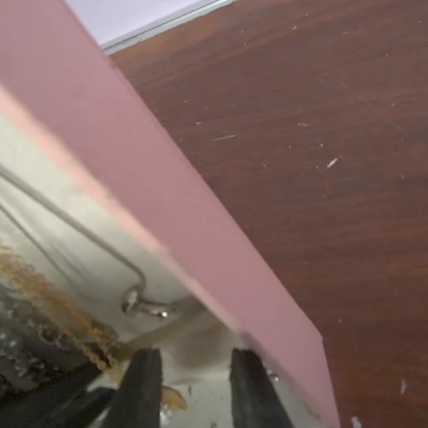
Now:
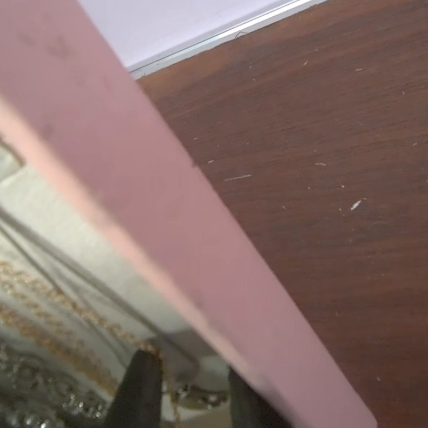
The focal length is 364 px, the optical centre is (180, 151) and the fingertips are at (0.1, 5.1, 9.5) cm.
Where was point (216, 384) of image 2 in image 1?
[163, 297]
